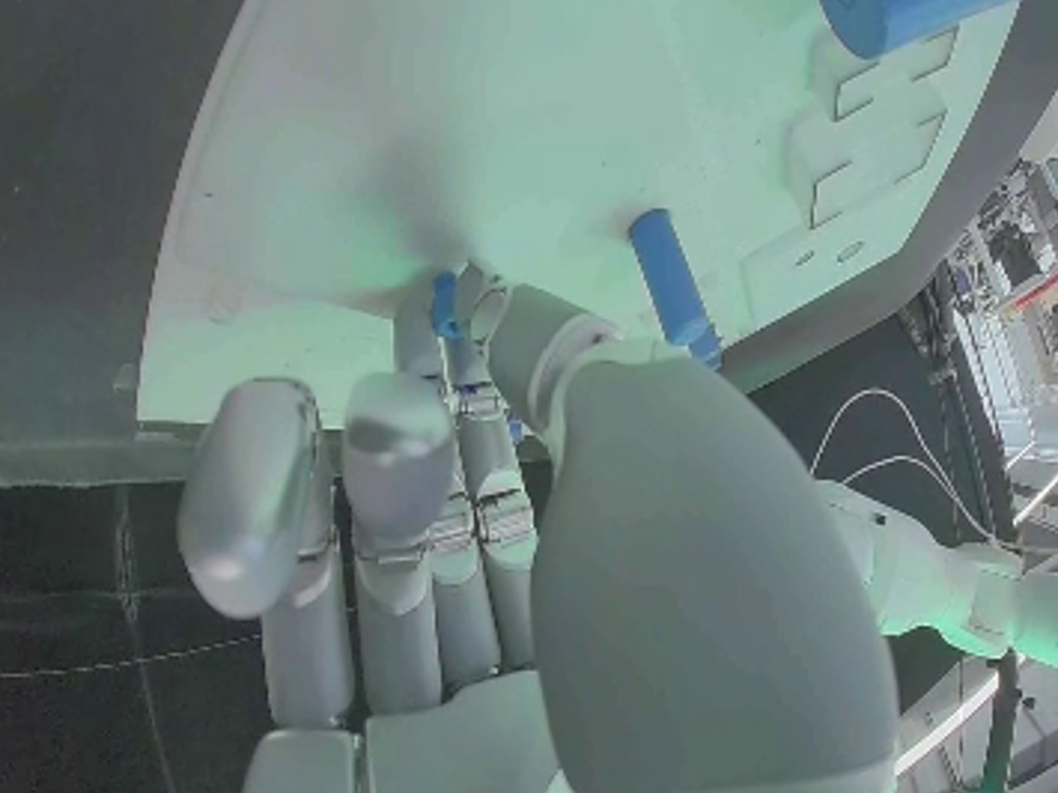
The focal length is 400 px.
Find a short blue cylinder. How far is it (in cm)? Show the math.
Location: (669, 278)
Opposite edges: (646, 216), (692, 342)
Size in pixels = sqrt((692 - 646)^2 + (342 - 216)^2) = 134 px
Actual size ≈ 4.2 cm
Depth = focal length * actual size / size in pixels = 400 * 4.2 / 134 = 12.5 cm
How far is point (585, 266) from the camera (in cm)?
17.1
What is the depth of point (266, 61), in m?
0.055
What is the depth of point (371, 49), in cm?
6.5
